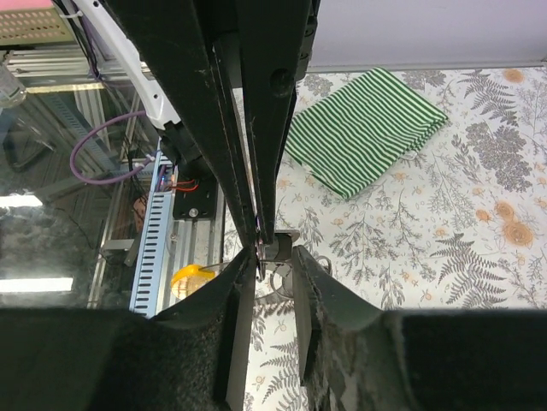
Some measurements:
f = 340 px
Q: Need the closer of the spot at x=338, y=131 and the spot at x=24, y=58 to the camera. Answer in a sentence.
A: The spot at x=338, y=131 is in front.
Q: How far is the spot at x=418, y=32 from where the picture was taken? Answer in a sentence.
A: It's 691 mm away.
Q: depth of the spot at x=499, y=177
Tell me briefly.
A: About 572 mm.
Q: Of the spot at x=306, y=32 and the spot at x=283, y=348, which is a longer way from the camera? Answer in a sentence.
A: The farther one is the spot at x=283, y=348.
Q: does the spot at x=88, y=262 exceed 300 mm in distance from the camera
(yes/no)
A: yes
